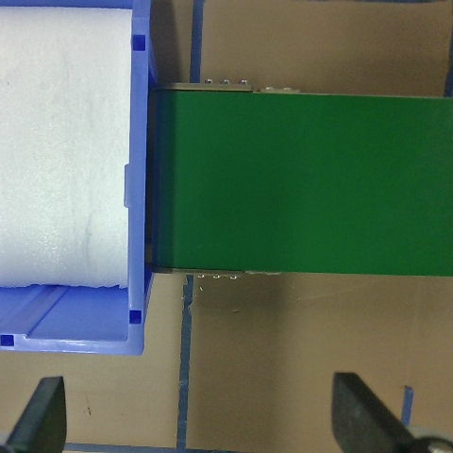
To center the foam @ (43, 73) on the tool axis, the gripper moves 11.8 centimetres left and 17.2 centimetres up.
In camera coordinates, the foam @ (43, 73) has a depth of 39.3 centimetres.
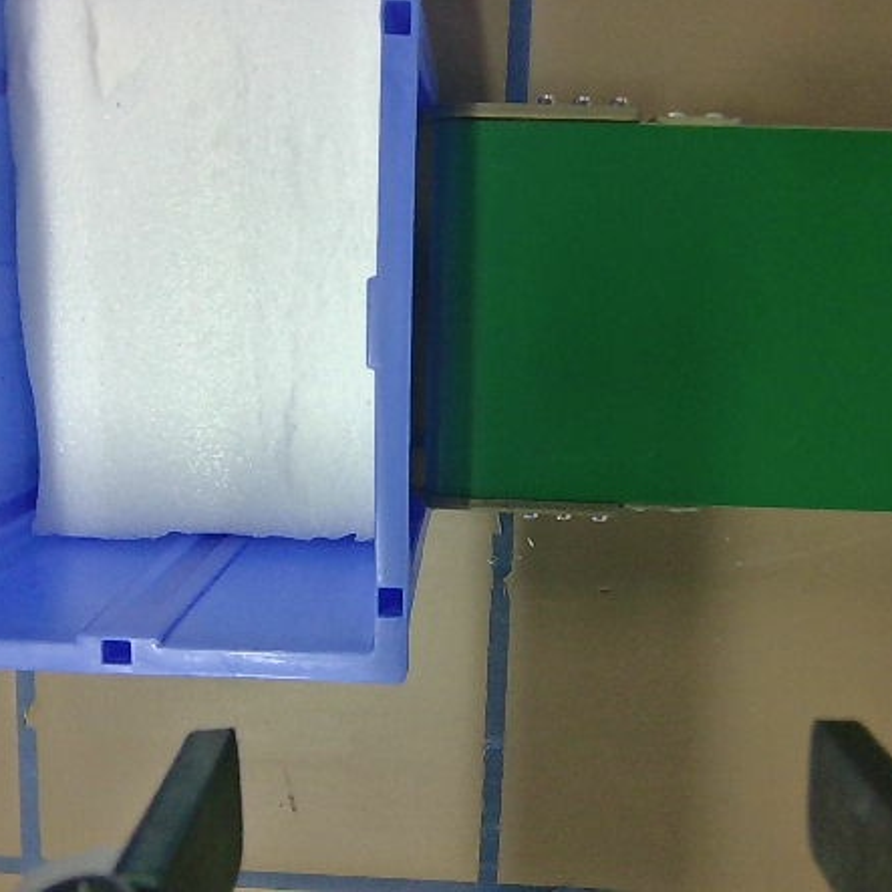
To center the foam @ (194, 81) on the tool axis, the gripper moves 11.8 centimetres left and 17.2 centimetres up.
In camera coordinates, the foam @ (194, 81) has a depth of 39.3 centimetres.
